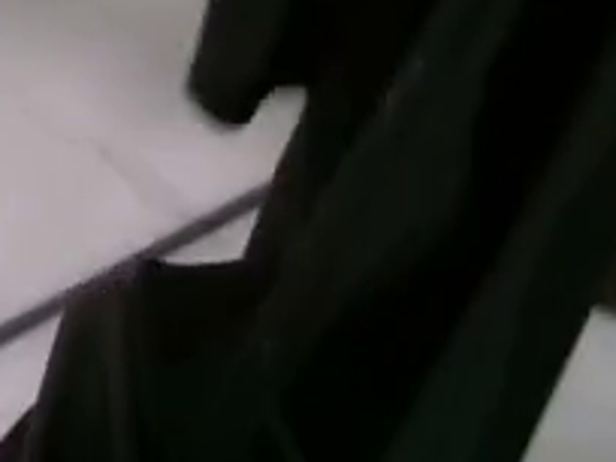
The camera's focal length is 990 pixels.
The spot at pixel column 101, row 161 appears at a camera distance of 112.8 cm.
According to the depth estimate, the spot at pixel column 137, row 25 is 123.4 cm from the camera.
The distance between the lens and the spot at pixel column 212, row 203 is 110.2 cm.
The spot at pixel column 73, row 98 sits 117.7 cm from the camera.
